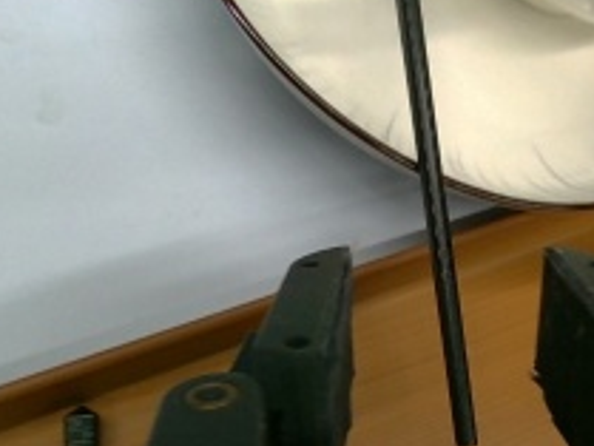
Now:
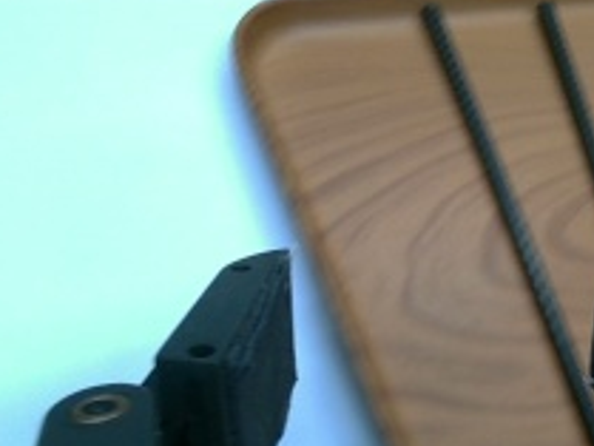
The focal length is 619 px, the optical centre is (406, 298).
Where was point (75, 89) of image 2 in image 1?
out of view
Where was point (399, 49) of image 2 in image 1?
out of view
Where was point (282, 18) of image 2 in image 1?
out of view
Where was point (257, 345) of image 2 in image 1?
on the gripper
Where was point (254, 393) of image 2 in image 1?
on the gripper
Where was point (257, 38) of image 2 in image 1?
out of view
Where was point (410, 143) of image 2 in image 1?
out of view
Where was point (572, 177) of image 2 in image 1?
out of view
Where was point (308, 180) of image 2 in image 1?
out of view
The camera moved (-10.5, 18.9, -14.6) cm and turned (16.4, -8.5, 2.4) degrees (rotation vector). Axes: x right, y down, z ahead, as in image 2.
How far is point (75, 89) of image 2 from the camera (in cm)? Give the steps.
In image 1: out of view, so can't triangulate
Depth ~ 19.0 cm
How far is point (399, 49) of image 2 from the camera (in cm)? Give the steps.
In image 1: out of view, so can't triangulate
Depth ~ 23.0 cm
